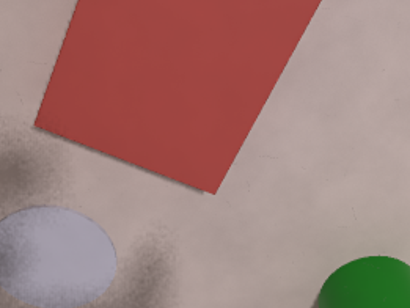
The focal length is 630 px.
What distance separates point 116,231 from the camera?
19.07 inches

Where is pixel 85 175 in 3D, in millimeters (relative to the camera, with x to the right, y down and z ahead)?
(-86, 16, 461)

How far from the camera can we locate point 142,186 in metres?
0.466

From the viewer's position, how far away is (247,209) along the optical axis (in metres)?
0.477

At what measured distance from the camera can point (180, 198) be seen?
47.2 cm

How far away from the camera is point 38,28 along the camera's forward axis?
0.410 m

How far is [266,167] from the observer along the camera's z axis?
460mm

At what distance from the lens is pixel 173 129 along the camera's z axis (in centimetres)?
40.9

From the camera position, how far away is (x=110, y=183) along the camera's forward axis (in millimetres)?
464

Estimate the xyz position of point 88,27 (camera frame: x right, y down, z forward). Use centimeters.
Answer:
(-6.8, -7.3, 37.7)

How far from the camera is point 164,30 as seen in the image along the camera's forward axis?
379mm
